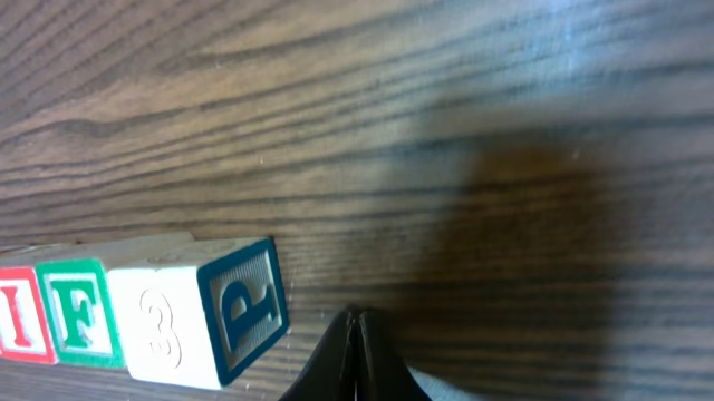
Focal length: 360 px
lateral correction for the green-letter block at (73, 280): 7.3 cm to the left
